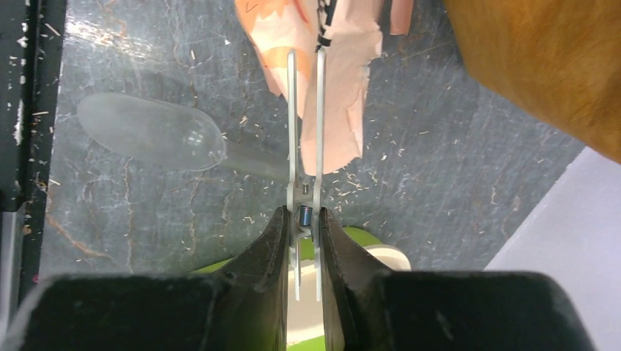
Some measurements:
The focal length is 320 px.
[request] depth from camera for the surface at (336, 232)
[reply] 109 mm.
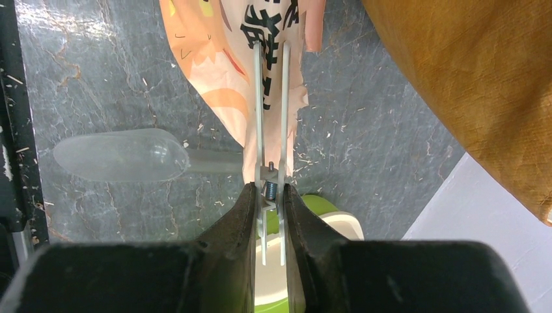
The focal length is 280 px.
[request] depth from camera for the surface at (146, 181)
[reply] 358 mm.
